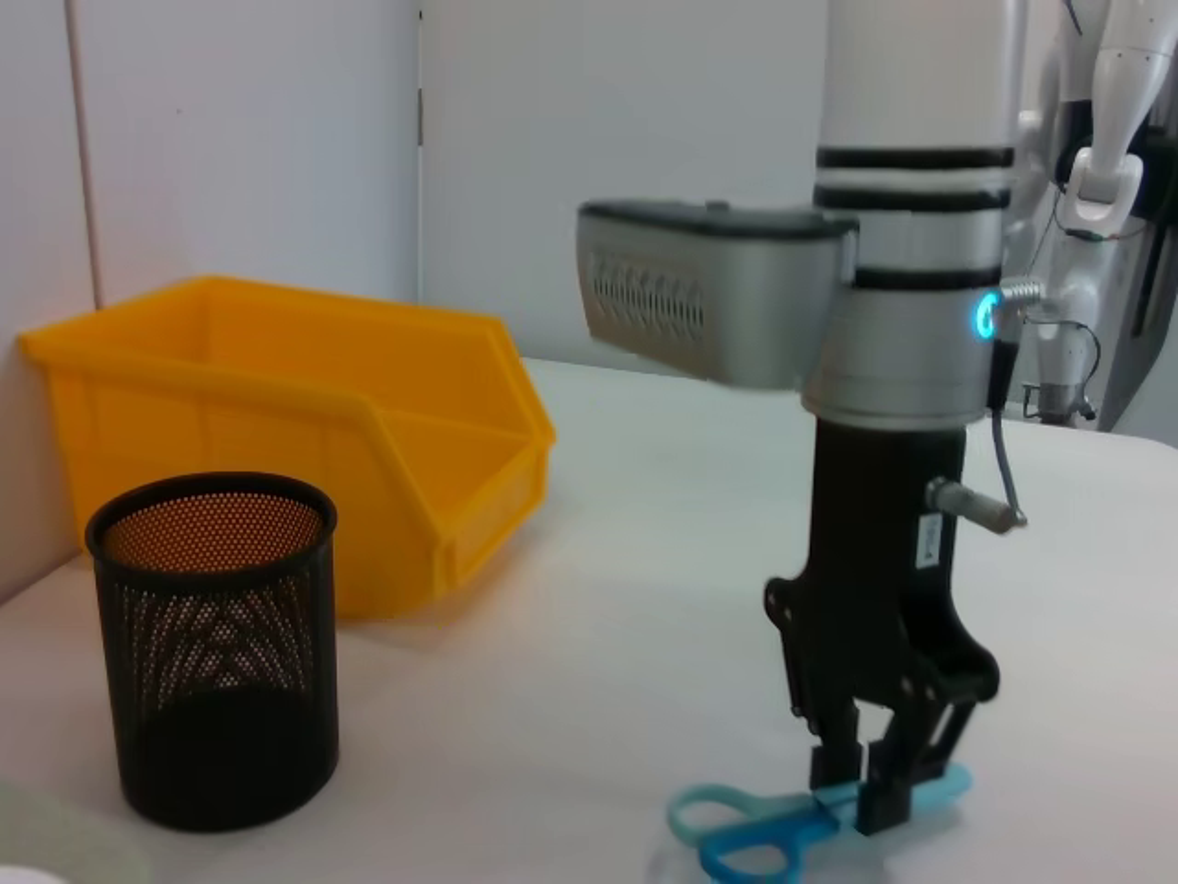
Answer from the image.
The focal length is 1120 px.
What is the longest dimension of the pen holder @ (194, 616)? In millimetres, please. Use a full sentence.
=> Judging from the image, the pen holder @ (194, 616) is about 128 mm long.
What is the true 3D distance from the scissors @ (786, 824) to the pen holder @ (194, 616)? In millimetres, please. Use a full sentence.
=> The Euclidean distance from the scissors @ (786, 824) to the pen holder @ (194, 616) measures 219 mm.
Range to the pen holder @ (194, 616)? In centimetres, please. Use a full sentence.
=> The z-distance from the camera to the pen holder @ (194, 616) is 36.7 cm.
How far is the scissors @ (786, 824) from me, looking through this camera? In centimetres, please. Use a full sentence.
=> The camera sees the scissors @ (786, 824) at a depth of 40.7 cm.
